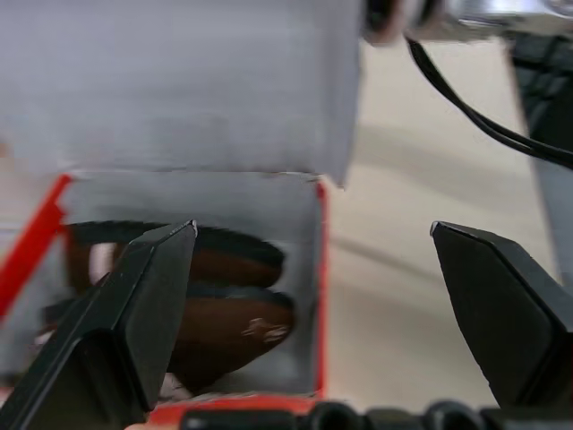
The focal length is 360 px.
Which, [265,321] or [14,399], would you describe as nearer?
[14,399]

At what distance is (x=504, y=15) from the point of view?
0.594 feet

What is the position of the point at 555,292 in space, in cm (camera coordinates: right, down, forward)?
(5.0, 1.4, 6.4)

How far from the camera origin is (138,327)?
0.208 feet

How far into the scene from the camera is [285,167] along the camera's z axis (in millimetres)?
232

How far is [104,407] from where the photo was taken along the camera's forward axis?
61 mm

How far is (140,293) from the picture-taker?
0.213 feet

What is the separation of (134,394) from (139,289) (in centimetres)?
2.0

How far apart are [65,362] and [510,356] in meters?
0.08

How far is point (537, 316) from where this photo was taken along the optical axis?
0.203 feet

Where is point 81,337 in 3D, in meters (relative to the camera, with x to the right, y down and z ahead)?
(-0.033, 0.020, 0.056)

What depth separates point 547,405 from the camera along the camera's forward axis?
63mm

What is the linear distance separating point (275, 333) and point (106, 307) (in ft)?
0.52

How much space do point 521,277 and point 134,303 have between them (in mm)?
73

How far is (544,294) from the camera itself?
0.06 meters

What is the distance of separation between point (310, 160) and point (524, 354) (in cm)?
17.6

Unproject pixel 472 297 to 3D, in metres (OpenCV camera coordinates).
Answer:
(0.044, 0.019, 0.082)

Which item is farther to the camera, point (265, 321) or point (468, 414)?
point (265, 321)

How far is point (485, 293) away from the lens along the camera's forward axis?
3.01 inches

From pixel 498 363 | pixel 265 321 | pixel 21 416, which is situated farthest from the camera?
pixel 265 321

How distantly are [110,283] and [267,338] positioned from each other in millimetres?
154

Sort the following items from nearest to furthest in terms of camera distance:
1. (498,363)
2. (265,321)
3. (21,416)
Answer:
(21,416) < (498,363) < (265,321)

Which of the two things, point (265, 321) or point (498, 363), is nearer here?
point (498, 363)
